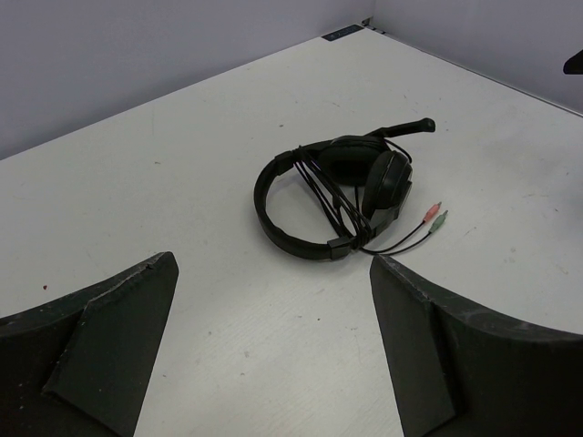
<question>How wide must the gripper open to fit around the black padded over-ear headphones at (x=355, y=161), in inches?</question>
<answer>7.2 in</answer>
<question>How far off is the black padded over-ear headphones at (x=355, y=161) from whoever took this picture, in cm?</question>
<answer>44.8 cm</answer>
